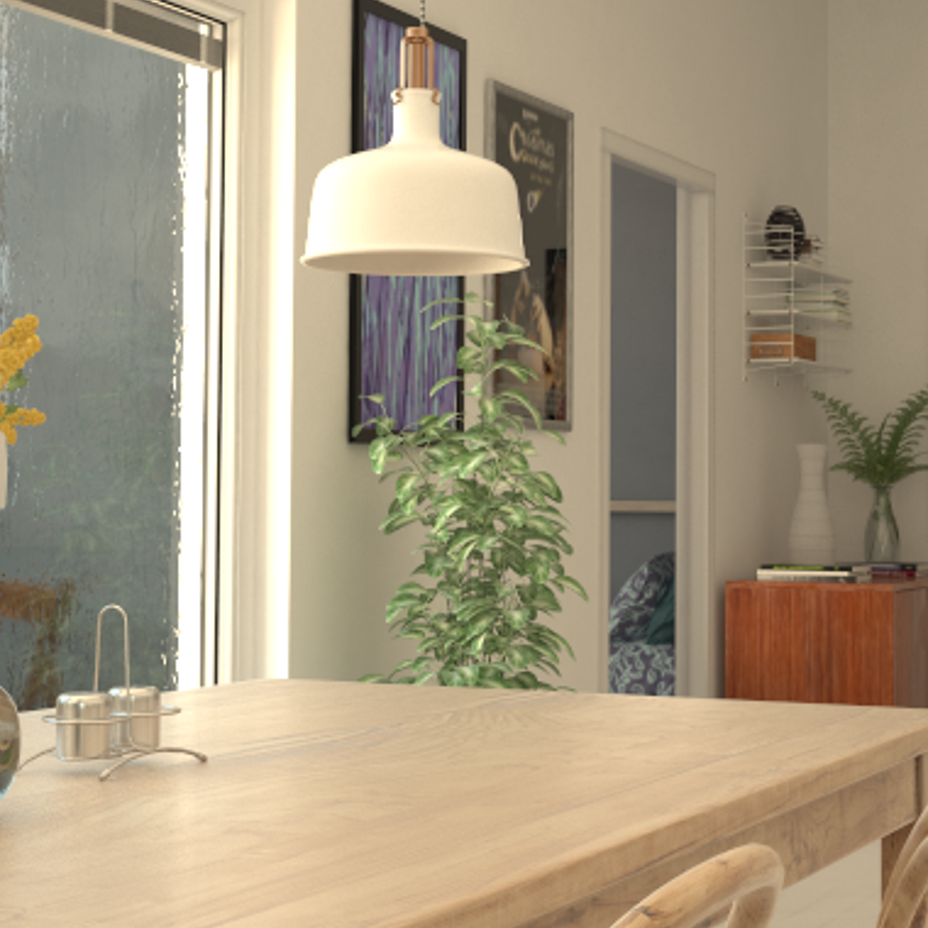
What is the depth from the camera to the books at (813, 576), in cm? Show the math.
Edge pixels: (758, 575), (871, 576)
Real span across the view ≈ 36.3 cm
Span in pixels = √((871 - 758)² + (576 - 575)²) = 113 px
Focal length ≈ 2170 px
Distance = focal length × real span / span in pixels = 2170 × 36.3 / 113 = 697.1 cm
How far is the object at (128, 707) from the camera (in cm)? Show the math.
Edge pixels: (21, 763), (206, 763)
Real span across the view ≈ 15.7 cm
Span in pixels = 206 - 21 = 185 px
Distance = focal length × real span / span in pixels = 2170 × 15.7 / 185 = 184.2 cm
